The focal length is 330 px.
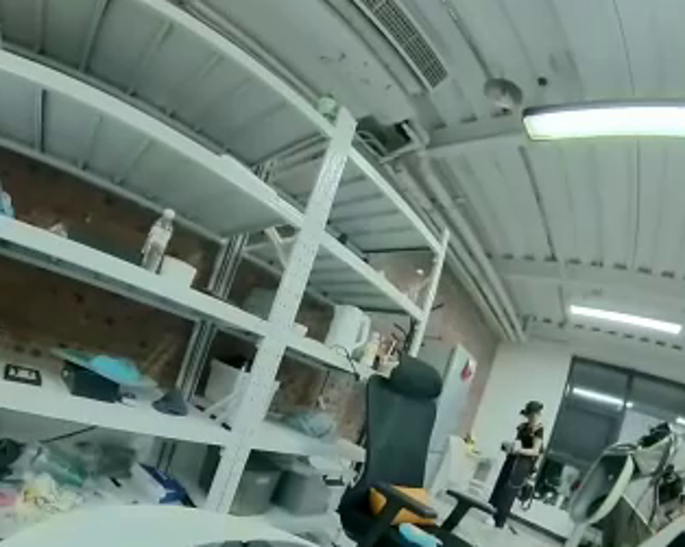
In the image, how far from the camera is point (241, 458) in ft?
3.205

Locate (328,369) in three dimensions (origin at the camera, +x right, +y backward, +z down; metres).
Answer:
(-0.075, -2.150, 0.626)

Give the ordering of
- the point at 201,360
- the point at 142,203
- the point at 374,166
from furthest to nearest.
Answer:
the point at 374,166
the point at 201,360
the point at 142,203

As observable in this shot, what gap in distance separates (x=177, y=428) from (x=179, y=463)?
2.169 feet

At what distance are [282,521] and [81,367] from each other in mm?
1096

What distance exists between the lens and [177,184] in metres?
1.129

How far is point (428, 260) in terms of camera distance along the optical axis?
3162 mm

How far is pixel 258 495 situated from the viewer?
3.706ft

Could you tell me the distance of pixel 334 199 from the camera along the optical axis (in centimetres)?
179.6

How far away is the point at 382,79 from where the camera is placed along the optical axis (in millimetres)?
1797

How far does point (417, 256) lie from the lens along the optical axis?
3026 millimetres

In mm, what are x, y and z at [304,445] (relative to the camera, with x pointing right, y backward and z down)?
(-127, -1234, 700)

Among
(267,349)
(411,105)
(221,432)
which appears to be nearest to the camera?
(221,432)

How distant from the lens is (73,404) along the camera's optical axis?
0.617 meters

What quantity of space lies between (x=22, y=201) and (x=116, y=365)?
848 millimetres

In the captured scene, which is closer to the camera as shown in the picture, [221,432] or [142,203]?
[221,432]

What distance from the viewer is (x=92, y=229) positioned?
114.9cm

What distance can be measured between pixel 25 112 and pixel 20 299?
0.714 m

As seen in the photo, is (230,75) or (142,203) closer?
(230,75)

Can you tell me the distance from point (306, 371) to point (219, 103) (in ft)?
5.035

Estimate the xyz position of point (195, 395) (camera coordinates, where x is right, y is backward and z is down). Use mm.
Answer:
(-698, -1405, 579)

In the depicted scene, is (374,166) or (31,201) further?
(374,166)

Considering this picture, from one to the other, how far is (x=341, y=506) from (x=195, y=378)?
2.881 feet
